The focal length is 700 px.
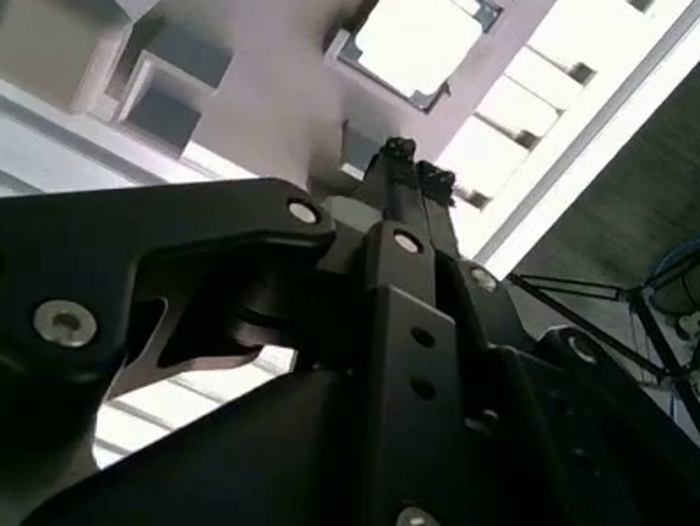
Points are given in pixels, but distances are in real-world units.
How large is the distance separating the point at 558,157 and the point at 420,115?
0.259 ft

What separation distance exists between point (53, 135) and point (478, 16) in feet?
0.70

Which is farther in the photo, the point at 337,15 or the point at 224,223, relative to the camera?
the point at 337,15

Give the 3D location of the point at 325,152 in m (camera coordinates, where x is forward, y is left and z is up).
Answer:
(0.342, 0.012, 0.054)

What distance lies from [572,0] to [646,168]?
1071 mm

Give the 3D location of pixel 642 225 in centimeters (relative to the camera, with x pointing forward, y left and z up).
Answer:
(134.8, -56.5, 7.4)

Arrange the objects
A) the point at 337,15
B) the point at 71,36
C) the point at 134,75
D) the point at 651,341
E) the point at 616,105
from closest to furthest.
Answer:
the point at 71,36
the point at 134,75
the point at 337,15
the point at 616,105
the point at 651,341

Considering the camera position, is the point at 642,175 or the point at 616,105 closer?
the point at 616,105

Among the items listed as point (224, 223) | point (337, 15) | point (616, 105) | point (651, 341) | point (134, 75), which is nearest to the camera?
point (224, 223)

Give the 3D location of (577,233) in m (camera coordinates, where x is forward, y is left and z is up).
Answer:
(1.362, -0.443, 0.057)

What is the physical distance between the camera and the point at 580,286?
4.339ft

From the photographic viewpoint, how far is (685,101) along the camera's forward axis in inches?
47.26

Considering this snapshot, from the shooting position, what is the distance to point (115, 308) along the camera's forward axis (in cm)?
7.7

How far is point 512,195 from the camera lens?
0.36 m

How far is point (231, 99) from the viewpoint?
32.7 centimetres

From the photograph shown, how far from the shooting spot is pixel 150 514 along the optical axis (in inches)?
2.47

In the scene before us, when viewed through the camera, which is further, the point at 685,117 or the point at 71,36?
the point at 685,117

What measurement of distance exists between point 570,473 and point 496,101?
0.28 metres

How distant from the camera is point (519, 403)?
9.2 cm

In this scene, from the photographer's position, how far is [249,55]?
31.5cm

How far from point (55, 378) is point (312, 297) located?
0.05 metres

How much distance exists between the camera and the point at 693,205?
4.337 ft
